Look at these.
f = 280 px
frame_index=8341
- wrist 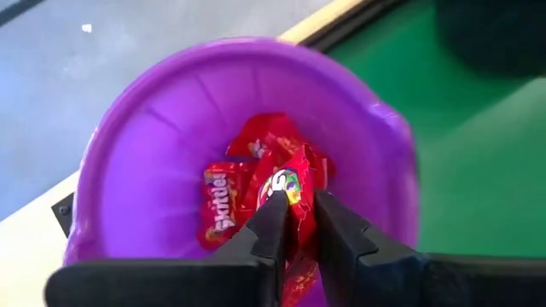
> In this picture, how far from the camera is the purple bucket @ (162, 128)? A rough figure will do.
17 cm
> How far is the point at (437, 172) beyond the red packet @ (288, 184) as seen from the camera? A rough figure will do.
16 cm
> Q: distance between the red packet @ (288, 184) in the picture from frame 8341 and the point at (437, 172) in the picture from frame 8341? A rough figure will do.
22 cm
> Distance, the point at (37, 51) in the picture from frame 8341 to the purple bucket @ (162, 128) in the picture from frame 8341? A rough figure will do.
155 cm
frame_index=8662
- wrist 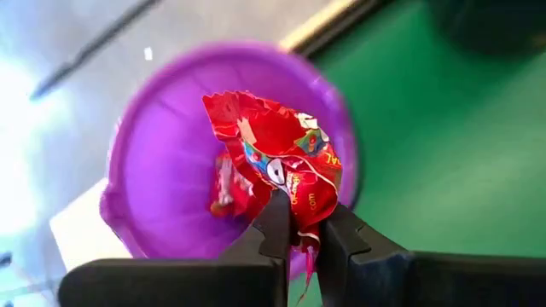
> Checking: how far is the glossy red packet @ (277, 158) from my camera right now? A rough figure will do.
9 cm
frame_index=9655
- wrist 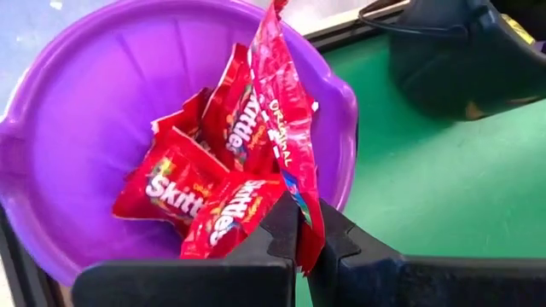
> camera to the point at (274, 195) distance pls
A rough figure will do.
15 cm
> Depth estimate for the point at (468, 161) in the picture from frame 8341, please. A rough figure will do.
26 cm
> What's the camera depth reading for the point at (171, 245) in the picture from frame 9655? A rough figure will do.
18 cm
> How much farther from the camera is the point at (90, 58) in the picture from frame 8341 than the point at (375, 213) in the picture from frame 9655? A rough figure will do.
95 cm
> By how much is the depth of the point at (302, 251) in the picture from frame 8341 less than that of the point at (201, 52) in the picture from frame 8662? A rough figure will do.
10 cm
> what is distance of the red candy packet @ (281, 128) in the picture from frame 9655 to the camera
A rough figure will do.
8 cm
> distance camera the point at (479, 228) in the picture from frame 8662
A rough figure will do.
25 cm
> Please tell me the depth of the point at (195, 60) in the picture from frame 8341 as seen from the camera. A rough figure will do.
14 cm
